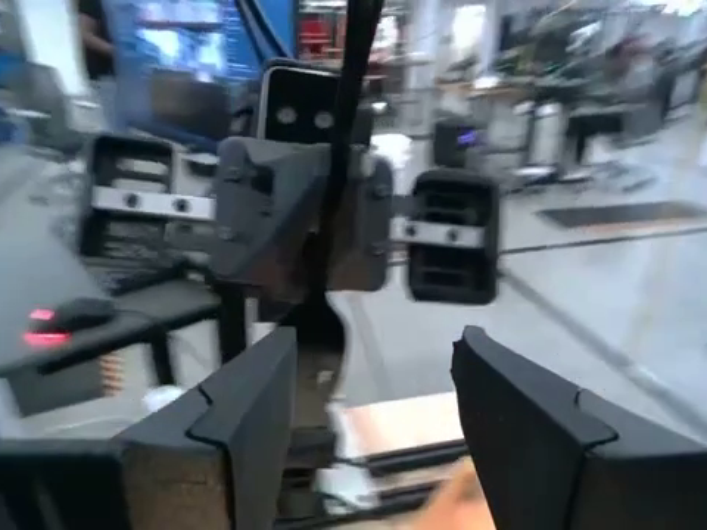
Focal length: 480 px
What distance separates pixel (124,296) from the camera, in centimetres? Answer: 81.3 centimetres.
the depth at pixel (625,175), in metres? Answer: Pixel (625,175) sits about 4.931 metres away.
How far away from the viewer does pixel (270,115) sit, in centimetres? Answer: I'd estimate 23.5 centimetres.
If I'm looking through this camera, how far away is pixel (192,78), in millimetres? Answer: Around 937 millimetres.
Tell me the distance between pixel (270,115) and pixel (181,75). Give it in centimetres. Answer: Roughly 85.0 centimetres in a straight line.
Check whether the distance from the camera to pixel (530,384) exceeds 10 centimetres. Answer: No.
